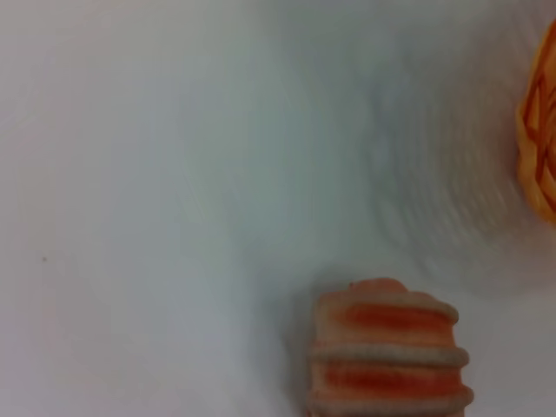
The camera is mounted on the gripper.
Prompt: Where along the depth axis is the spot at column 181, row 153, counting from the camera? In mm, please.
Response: Roughly 216 mm.

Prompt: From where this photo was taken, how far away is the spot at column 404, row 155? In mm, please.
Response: Close to 240 mm.

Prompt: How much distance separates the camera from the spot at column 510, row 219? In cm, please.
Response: I'd say 24.7 cm.

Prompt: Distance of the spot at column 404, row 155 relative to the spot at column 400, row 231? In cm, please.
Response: Around 3.5 cm, point to point.

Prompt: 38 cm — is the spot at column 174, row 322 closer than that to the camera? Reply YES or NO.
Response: YES

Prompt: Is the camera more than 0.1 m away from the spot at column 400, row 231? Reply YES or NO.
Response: YES

